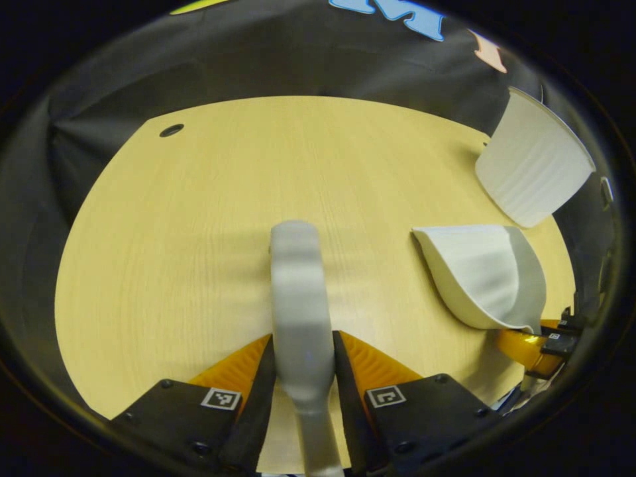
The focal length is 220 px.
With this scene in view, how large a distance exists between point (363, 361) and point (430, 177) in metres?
0.271

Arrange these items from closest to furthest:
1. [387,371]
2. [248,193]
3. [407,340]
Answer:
[387,371] < [407,340] < [248,193]

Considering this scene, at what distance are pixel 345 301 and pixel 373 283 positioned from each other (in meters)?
0.031

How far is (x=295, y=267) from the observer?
0.452 ft

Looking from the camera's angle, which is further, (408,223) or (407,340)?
(408,223)

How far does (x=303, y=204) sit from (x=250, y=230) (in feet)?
0.198

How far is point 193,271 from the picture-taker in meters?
0.161

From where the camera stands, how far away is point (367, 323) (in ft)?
0.504

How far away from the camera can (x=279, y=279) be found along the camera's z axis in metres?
0.133

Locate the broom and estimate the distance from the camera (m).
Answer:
(300, 291), 0.128 m

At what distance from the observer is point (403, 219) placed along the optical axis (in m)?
0.210

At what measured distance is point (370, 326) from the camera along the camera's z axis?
6.01 inches

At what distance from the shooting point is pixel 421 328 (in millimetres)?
153

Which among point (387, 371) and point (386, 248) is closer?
point (387, 371)

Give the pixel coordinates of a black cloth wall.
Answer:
(250, 73)

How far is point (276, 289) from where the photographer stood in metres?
0.129

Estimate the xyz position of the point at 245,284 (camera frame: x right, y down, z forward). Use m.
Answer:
(-0.059, 0.043, 0.161)

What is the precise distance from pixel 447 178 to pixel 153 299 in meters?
0.403

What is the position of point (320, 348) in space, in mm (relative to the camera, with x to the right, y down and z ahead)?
(2, 74, 108)
